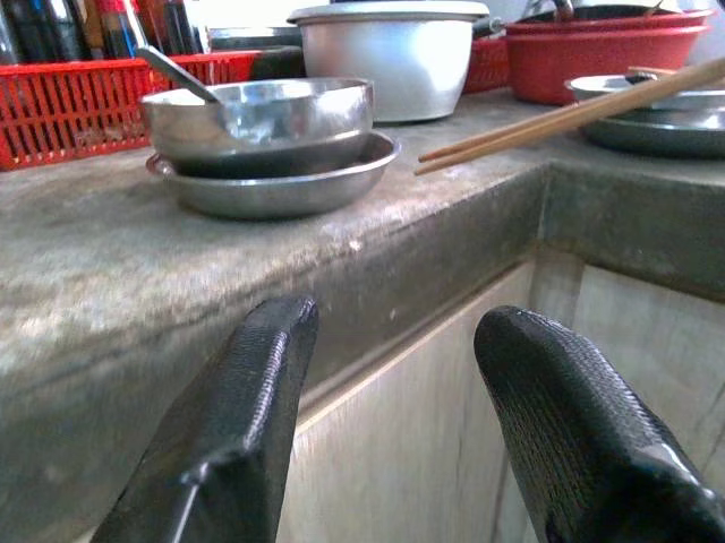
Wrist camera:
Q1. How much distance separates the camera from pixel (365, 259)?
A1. 0.242 metres

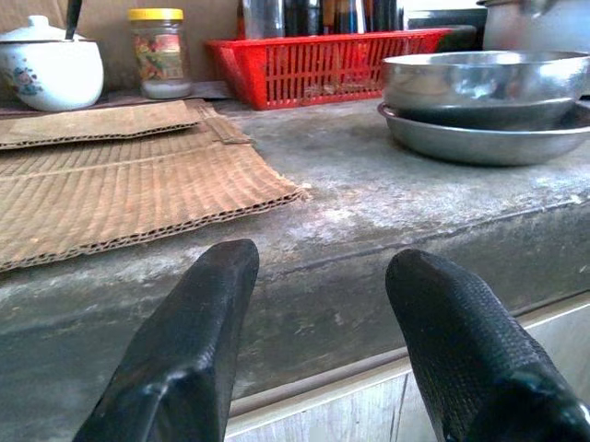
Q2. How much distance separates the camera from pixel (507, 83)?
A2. 0.233 metres

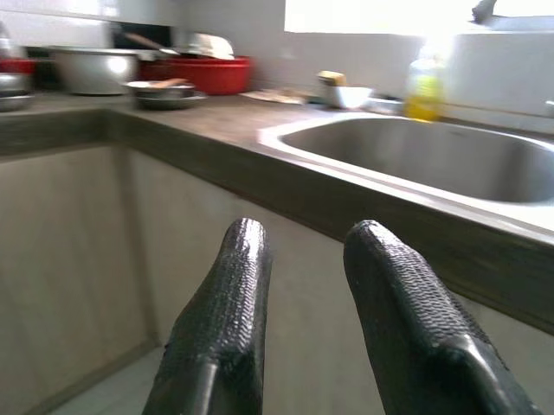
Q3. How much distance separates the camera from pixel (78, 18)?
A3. 1.196 metres

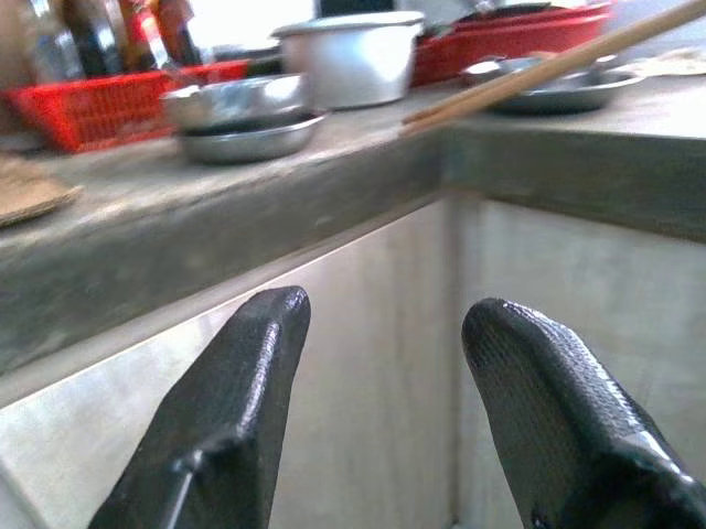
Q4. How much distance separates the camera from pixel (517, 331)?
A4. 0.081 metres

